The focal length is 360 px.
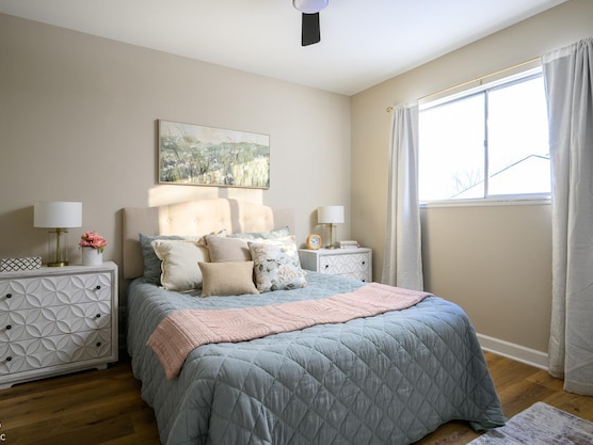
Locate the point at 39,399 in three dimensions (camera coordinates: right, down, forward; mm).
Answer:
(-1538, 1062, 2146)

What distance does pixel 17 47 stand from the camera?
2635 millimetres

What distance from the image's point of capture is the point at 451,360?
1.78 meters

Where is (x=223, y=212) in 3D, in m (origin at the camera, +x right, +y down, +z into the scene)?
(-0.69, -0.09, 3.36)

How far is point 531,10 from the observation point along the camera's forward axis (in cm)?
256

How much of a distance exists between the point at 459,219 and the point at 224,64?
8.59ft

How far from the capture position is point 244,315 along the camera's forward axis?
1.86 meters

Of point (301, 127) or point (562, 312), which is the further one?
point (301, 127)

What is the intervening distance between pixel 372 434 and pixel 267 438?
21.3 inches

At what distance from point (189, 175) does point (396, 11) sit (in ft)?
6.98

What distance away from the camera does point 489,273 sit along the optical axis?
2948 millimetres

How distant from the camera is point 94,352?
2.53m

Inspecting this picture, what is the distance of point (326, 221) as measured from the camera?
12.5 feet

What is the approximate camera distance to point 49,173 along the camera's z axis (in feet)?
8.98

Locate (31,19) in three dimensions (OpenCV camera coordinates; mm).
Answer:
(-1989, -1521, 2678)

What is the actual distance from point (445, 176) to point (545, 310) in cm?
138

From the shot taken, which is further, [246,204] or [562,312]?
[246,204]

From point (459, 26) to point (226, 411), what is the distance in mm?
3071

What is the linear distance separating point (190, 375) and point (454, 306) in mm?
1455

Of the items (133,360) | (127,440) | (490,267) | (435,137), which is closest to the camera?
(127,440)

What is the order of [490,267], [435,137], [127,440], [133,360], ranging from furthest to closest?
[435,137]
[490,267]
[133,360]
[127,440]

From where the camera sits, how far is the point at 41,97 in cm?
271

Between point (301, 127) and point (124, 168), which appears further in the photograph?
point (301, 127)
